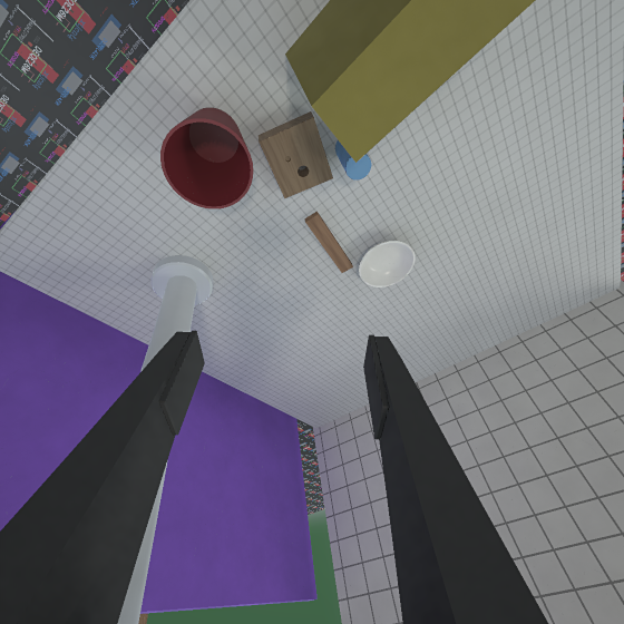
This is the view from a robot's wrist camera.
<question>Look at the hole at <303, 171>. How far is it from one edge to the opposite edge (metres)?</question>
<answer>0.014</answer>
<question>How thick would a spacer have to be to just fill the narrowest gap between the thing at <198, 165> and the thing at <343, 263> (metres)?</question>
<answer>0.122</answer>
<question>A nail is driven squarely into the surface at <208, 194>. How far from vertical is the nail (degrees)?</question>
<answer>81</answer>
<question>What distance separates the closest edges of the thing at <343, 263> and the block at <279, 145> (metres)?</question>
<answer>0.047</answer>
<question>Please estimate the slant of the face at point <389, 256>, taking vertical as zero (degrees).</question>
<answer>90</answer>
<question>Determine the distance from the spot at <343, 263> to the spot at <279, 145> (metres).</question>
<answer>0.211</answer>
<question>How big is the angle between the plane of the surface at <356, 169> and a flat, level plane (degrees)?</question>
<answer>0</answer>
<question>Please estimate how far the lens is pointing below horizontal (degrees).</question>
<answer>44</answer>
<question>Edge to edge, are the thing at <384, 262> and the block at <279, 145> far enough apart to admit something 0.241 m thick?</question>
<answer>no</answer>
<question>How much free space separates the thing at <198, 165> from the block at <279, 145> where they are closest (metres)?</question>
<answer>0.017</answer>
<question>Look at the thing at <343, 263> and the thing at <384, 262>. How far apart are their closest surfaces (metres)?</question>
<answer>0.012</answer>
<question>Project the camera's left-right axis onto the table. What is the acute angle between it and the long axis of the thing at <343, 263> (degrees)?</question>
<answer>59</answer>
